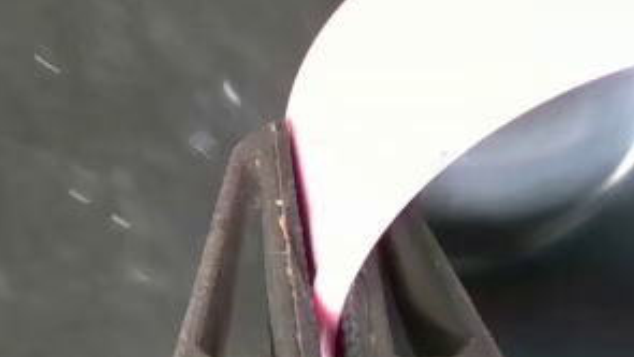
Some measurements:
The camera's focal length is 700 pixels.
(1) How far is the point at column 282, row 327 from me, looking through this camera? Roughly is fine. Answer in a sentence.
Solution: The camera sees the point at column 282, row 327 at a depth of 62 millimeters.
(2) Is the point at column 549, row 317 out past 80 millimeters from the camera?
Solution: yes
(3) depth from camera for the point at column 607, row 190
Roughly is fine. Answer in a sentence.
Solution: The picture puts the point at column 607, row 190 at a depth of 115 millimeters.
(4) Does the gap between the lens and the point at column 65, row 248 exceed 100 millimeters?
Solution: yes
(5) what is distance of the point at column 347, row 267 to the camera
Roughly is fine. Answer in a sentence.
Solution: The distance between the lens and the point at column 347, row 267 is 64 millimeters.
